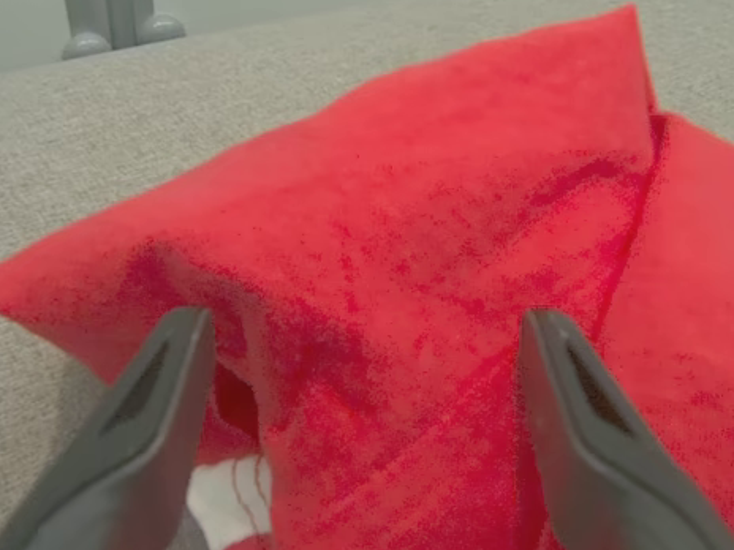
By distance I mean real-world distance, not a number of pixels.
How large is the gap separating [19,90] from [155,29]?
1.165ft

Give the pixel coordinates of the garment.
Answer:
(674, 378)

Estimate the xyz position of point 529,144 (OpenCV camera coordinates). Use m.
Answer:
(0.026, -0.021, 0.125)

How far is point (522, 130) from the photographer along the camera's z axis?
0.420 feet

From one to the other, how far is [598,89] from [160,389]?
90 mm

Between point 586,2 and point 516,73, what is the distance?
344mm

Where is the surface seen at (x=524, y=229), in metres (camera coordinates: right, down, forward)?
(0.025, -0.007, 0.124)

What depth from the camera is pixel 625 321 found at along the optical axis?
0.114m

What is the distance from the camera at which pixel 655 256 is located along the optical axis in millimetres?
120

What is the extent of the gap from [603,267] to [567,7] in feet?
1.150

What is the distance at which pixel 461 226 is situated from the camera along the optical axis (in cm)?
12.0

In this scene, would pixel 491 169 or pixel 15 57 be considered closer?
pixel 491 169

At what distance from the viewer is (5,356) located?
0.191 meters

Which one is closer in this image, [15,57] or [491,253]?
[491,253]

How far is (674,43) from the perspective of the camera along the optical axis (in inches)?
15.96

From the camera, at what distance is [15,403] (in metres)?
0.180

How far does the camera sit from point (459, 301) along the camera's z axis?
11.8cm
